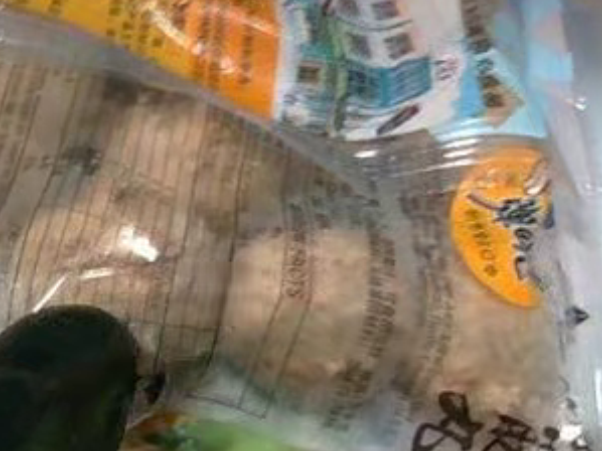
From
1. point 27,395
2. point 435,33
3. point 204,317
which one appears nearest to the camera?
point 27,395

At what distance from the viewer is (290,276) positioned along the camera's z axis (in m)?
0.117

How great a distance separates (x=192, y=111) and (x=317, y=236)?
3.1 cm

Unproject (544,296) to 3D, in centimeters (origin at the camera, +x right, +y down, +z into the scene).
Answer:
(3.9, 1.2, 12.9)

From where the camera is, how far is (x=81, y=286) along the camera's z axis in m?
0.112

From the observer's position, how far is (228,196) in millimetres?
125

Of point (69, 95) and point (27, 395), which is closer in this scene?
point (27, 395)

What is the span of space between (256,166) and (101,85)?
0.091 feet

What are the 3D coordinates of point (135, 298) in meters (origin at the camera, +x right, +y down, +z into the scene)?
(-0.023, 0.010, 0.113)

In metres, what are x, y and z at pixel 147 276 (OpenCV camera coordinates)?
(-0.021, 0.007, 0.115)

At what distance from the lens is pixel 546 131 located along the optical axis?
155 mm

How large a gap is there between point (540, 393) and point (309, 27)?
0.080 metres

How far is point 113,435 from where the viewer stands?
0.094 metres

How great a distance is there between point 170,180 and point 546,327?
0.207ft

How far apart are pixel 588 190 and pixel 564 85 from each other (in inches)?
0.97

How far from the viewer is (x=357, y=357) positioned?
11.6cm

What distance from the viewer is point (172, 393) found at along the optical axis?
0.368 ft

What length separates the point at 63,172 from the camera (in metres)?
0.121

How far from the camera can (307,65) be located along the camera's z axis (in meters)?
0.150

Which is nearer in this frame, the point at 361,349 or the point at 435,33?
the point at 361,349

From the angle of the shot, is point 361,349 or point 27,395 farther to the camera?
point 361,349

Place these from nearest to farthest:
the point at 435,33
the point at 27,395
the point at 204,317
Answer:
1. the point at 27,395
2. the point at 204,317
3. the point at 435,33

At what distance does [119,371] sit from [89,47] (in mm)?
63
